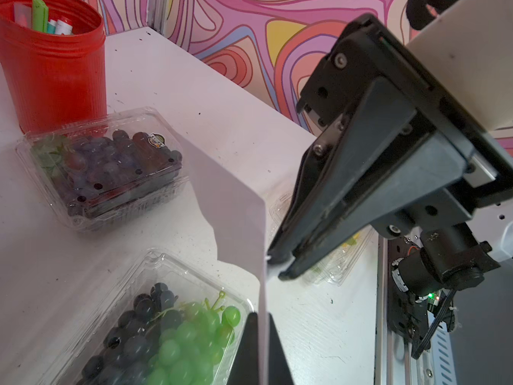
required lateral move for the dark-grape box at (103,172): Left.
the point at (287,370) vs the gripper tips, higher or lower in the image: Lower.
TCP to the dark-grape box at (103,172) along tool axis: 0.198 metres.
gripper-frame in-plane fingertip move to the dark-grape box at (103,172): Left 0.172 metres / down 0.031 metres.
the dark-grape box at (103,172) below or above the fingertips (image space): Above.
